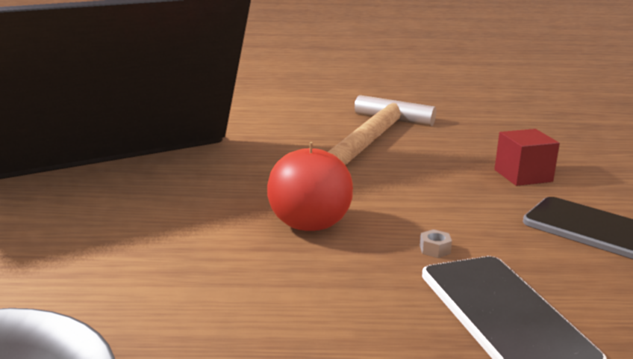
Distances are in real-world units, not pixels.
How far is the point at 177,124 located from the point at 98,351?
1.329ft

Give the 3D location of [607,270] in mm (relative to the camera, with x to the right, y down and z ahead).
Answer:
(255, 80, 619)

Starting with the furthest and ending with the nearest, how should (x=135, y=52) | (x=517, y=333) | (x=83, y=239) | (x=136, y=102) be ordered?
(x=136, y=102) → (x=135, y=52) → (x=83, y=239) → (x=517, y=333)

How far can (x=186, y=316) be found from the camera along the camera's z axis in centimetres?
54.2

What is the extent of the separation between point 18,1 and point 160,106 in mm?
1196

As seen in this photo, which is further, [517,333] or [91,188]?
[91,188]

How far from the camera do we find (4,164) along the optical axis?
759mm

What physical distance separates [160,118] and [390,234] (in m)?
0.311

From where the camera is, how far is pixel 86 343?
1.572 feet

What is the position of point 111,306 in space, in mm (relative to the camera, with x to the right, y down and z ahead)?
(-161, 99, 553)

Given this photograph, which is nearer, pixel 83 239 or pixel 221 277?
pixel 221 277

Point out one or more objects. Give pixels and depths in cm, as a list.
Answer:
- cube [526, 156]: 77.0 cm
- nut [435, 243]: 62.9 cm
- hammer [380, 123]: 90.4 cm
- laptop [114, 79]: 74.2 cm

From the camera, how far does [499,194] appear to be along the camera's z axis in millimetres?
763

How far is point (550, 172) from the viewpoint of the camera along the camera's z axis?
788mm

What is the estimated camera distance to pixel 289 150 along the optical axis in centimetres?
86.8

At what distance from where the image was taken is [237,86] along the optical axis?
3.677 feet

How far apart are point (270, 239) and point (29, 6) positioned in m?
0.306

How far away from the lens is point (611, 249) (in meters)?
0.646
